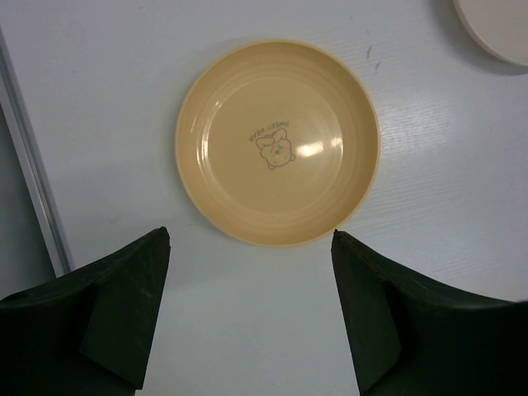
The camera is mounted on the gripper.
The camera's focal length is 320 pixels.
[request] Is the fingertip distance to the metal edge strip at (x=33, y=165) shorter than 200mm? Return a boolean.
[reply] false
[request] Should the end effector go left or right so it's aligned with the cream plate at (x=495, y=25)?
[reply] That's right.
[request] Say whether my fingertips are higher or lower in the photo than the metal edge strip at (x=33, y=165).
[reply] In the photo, the fingertips appear lower than the metal edge strip at (x=33, y=165).
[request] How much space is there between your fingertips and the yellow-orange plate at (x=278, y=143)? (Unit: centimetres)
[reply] Around 19.6cm to the yellow-orange plate at (x=278, y=143).
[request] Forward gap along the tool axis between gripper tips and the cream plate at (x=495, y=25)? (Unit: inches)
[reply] Around 10.7in forward.
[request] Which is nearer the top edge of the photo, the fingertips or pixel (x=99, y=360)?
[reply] The fingertips are nearer the top of the photo than pixel (x=99, y=360).
